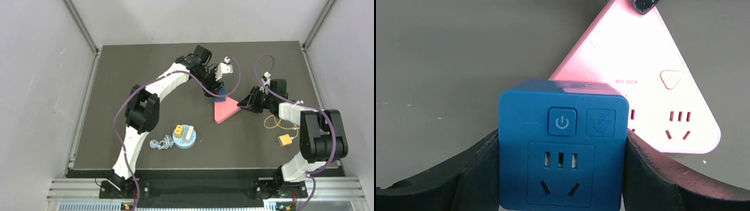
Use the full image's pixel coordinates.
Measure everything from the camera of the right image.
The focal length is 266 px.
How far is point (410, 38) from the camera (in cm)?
21.8
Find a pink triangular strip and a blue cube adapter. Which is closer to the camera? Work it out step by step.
Pink triangular strip: pixel (657, 101), depth: about 18.8 cm
Blue cube adapter: pixel (559, 147), depth: about 11.8 cm
Compare the depths: 11.8 < 18.8
Closer: blue cube adapter
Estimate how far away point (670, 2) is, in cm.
22.5
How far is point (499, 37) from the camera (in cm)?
22.0
